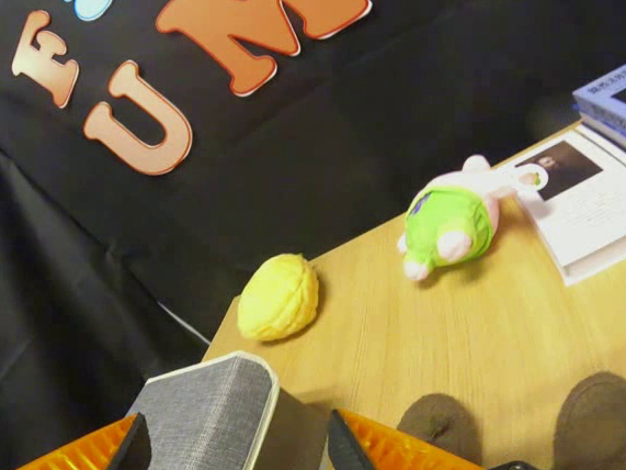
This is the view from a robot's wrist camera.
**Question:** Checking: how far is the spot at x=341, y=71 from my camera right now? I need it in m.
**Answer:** around 0.615 m

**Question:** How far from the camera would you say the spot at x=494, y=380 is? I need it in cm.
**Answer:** around 29.9 cm

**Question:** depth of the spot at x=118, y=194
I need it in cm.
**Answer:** around 92.7 cm

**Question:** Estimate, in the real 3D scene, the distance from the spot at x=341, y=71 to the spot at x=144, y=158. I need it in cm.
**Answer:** around 54.6 cm

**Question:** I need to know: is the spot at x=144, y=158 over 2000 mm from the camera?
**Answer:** no

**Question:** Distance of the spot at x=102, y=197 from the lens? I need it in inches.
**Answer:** around 36.8 in

